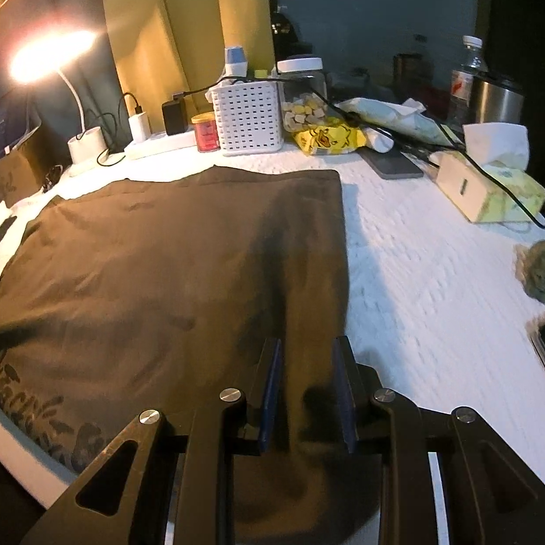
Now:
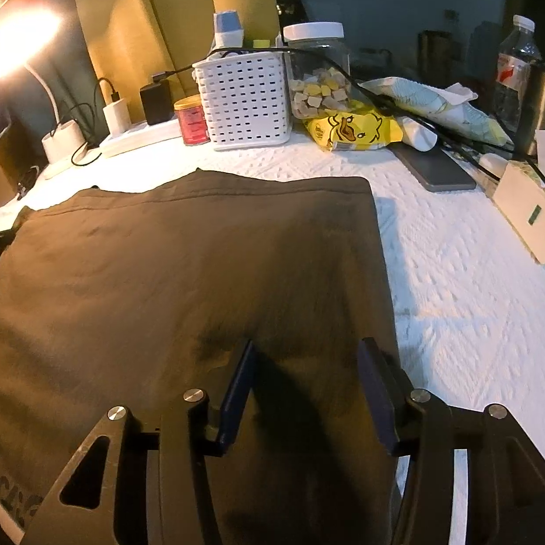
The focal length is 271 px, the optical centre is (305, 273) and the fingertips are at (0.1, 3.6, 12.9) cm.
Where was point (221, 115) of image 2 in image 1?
[230, 128]
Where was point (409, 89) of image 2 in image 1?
[370, 105]
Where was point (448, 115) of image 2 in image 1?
[402, 123]
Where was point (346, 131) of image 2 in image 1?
[323, 139]
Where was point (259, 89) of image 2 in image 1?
[259, 109]
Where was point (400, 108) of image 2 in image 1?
[364, 121]
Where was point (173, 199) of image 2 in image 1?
[198, 185]
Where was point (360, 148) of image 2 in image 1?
[335, 153]
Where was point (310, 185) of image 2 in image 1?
[295, 175]
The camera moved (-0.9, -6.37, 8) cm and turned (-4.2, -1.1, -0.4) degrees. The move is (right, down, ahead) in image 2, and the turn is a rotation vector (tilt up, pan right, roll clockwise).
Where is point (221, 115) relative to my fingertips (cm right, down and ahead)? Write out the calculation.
Same point in image 1: (230, 128)
Lens distortion: significant, but it mostly cancels in the depth
Without the rotation = (230, 128) rotated by (4.2, 1.1, 0.4) degrees = (234, 102)
Disparity in x = 234 - 221 = 13 px
Pixels from centre = 234 - 305 = -71 px
Depth = (focal length · move right - pixels from centre · move ahead) / disparity = (271 · (-0.9) - (-71) · 8) / 13 = (-243.9 - (-568)) / 13 = 324.1 / 13 = 24.9 cm
Right of the camera ≈ -9.1 cm
Down from the camera ≈ -17.2 cm
Offset = (right, down, depth) - fingertips = (-9.1, -17.2, 24.9) - (0.1, 3.6, 12.9) = (-9.2, -20.8, 12.0) cm
Would closing now pinch that exact spot? no
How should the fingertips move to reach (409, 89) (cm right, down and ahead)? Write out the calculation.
Same point in image 1: (370, 105)
Lens distortion: too large to triangulate
Depth by eye ≈ 20.9 cm
Right of the camera ≈ 10.4 cm
Down from the camera ≈ -18.3 cm
Offset = (right, down, depth) - fingertips = (10.4, -18.3, 20.9) - (0.1, 3.6, 12.9) = (10.3, -21.9, 8.0) cm
Would closing now pinch that exact spot? no
